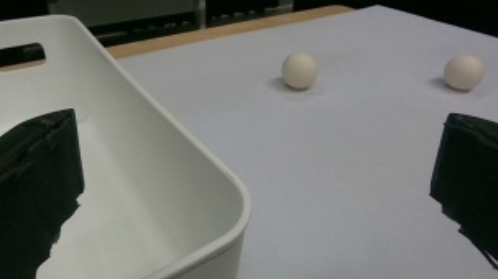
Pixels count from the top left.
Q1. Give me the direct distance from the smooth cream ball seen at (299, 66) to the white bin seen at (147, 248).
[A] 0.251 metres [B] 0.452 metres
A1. A

